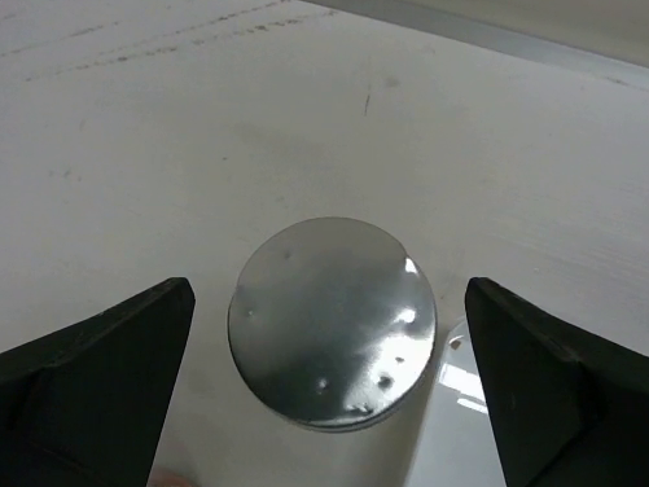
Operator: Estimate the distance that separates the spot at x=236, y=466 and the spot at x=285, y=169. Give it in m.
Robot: 0.171 meters
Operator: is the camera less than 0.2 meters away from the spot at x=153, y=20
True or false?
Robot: False
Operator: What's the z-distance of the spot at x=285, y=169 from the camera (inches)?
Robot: 12.4 inches
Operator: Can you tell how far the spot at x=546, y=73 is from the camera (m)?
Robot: 0.320 meters
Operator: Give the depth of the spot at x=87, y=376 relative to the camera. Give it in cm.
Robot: 9.6 centimeters
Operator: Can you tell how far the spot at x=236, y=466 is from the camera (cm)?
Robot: 26.6 centimeters
